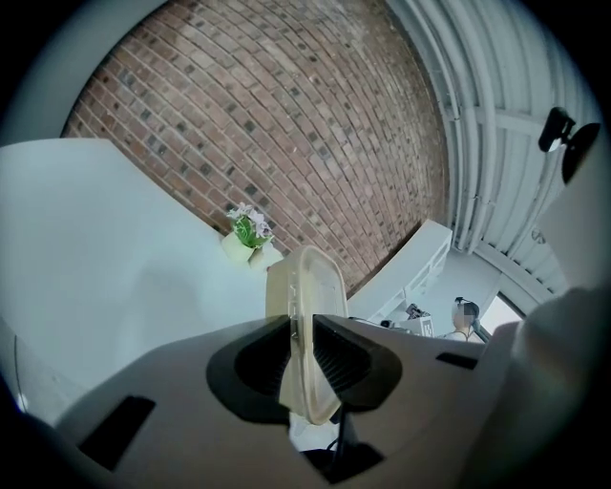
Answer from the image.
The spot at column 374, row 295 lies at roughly one hundred four centimetres from the camera.
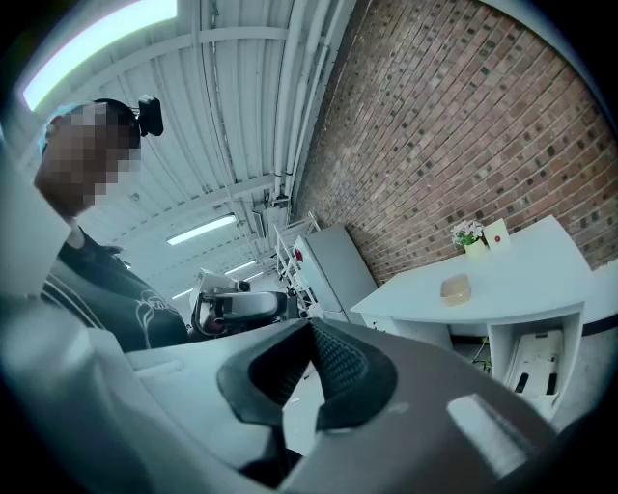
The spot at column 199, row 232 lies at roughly two hundred centimetres from the camera.
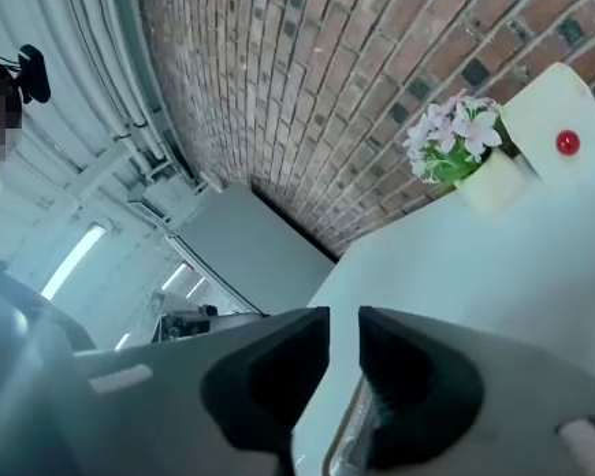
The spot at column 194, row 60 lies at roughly seventy centimetres from the camera.
